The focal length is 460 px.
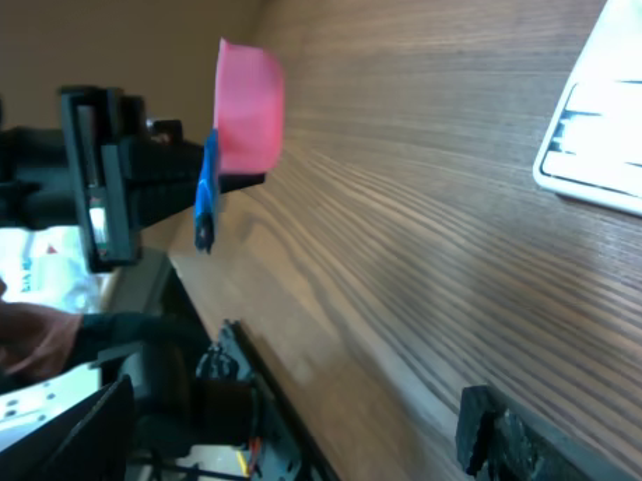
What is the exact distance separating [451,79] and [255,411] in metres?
0.343

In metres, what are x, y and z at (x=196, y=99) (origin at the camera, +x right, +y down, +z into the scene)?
(-0.234, -0.264, 0.841)

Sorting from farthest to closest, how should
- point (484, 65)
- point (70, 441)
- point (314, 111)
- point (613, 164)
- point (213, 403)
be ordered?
point (314, 111), point (213, 403), point (484, 65), point (613, 164), point (70, 441)

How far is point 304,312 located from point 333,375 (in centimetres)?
8.3

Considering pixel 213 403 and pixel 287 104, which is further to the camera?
pixel 287 104

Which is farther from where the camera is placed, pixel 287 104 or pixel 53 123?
pixel 53 123

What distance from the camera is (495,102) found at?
33.2 cm

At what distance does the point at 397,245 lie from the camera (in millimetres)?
378

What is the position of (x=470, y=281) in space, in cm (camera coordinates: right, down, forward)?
(10.1, 2.8, 31.1)

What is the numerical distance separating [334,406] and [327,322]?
7.6 cm

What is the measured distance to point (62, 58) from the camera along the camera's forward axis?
72.3 cm

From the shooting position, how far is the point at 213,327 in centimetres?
64.8

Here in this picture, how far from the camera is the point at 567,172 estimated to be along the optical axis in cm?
25.6

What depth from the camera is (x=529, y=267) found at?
27.9 centimetres

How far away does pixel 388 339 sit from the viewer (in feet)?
1.182

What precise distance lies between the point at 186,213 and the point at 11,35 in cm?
40.3

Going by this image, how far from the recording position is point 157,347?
1.306ft

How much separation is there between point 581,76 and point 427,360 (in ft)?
0.662

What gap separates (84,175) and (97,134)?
0.023 metres

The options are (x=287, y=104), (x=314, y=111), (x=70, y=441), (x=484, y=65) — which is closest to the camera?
(x=70, y=441)

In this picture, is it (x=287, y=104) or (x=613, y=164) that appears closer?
(x=613, y=164)

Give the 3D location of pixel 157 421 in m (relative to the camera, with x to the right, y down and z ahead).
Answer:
(-0.125, 0.138, 0.341)

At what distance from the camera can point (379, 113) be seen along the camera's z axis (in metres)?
0.445
